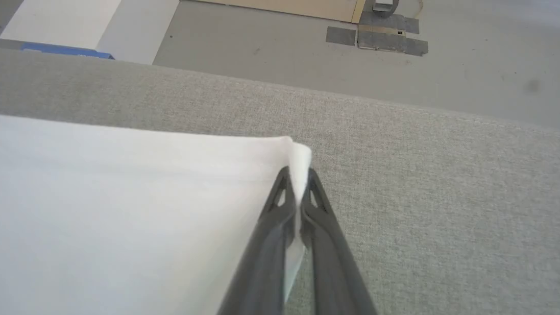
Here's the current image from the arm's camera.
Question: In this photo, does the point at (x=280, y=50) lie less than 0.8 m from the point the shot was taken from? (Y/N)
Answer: Y.

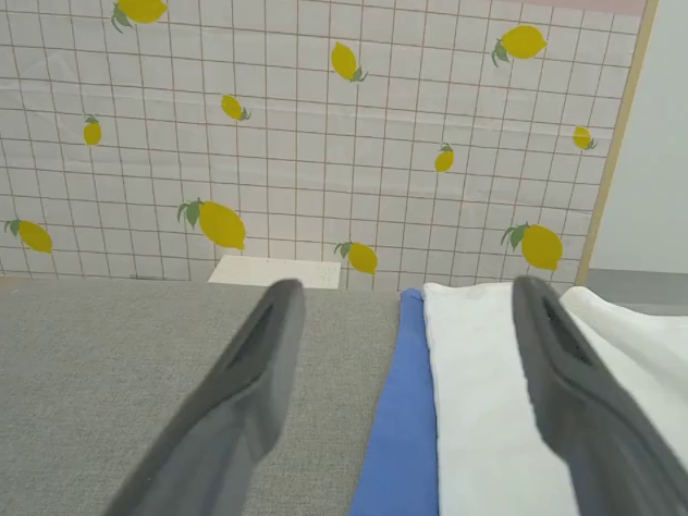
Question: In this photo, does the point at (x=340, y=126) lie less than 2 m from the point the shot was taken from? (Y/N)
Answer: Y.

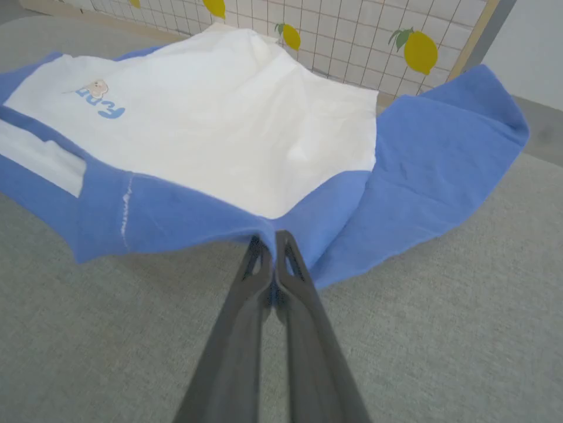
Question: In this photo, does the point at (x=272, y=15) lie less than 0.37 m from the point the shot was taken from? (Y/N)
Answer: N.

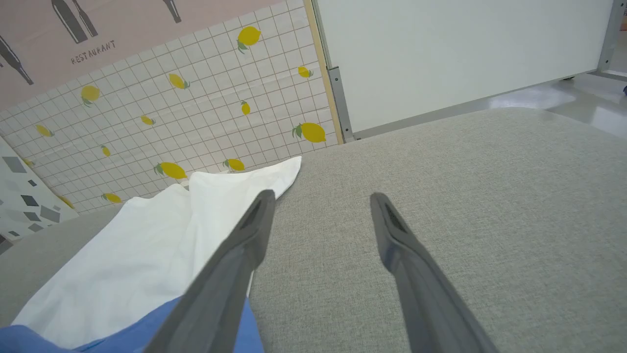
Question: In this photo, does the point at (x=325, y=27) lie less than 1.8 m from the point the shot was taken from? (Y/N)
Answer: Y.

